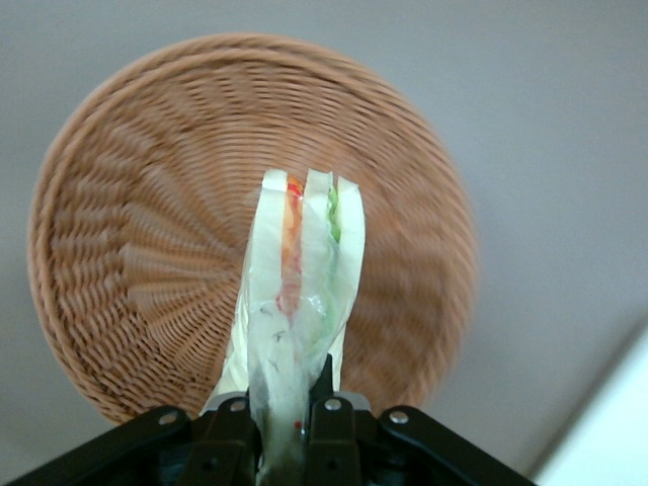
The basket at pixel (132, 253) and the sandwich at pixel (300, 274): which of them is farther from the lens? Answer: the basket
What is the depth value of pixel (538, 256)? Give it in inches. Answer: about 11.7 inches
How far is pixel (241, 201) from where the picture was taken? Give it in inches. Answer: about 11.7 inches
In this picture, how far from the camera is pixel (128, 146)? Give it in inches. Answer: about 10.9 inches
